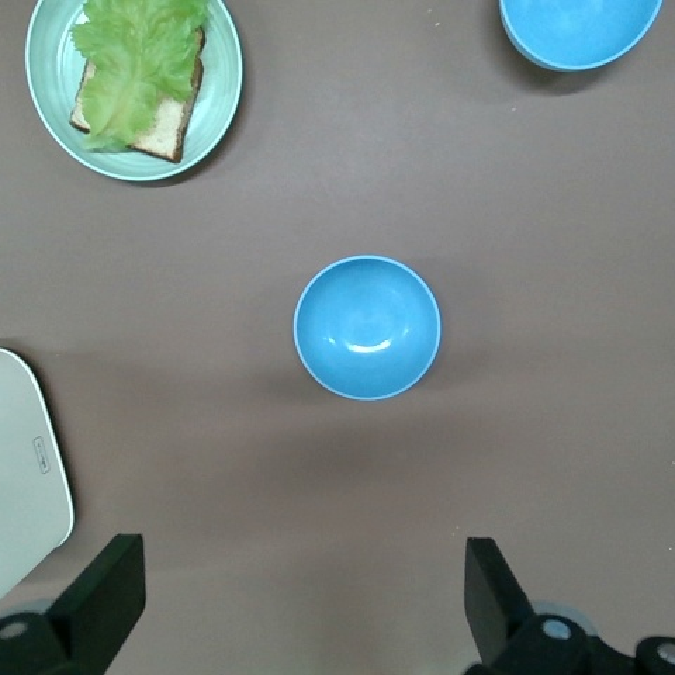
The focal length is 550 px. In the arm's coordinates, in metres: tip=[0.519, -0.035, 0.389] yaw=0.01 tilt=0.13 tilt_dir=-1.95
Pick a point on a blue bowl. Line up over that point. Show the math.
Blue bowl: at (367, 317)
Spot straight below the gripper: (350, 325)
Offset right in the image: about 0.017 m
Offset up in the image: about 0.008 m
Image right, in the arm's axes = (cos(yaw), sin(yaw)) = (cos(0.01), sin(0.01)) = (1.000, 0.010)
Image up, in the arm's axes = (-sin(yaw), cos(yaw)) = (-0.010, 1.000)
Move = offset right * image right + offset up * image up = 0.017 * (1.000, 0.010) + 0.008 * (-0.010, 1.000) = (0.017, 0.008) m
Goal = tip + move = (0.519, -0.035) + (0.017, 0.008) = (0.536, -0.027) m
Length of the move = sqrt(0.017^2 + 0.008^2) = 0.019 m
Lined up already (within 0.02 m)? 0.019 < 0.02, so yes
